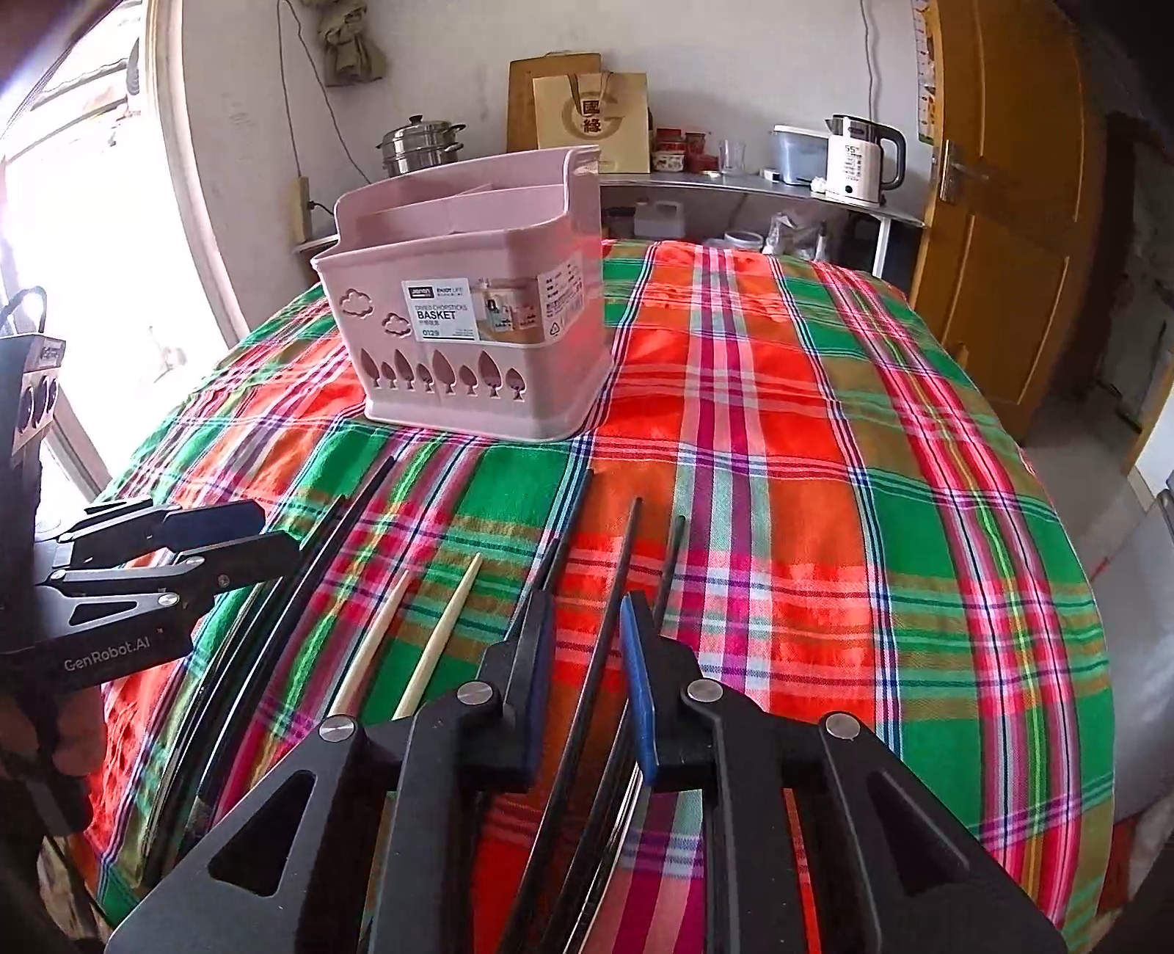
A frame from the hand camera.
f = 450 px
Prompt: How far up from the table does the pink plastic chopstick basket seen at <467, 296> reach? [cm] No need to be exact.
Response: 13 cm.

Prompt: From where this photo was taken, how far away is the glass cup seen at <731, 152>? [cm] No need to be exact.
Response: 102 cm.

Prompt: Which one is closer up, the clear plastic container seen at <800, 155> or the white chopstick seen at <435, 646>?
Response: The white chopstick.

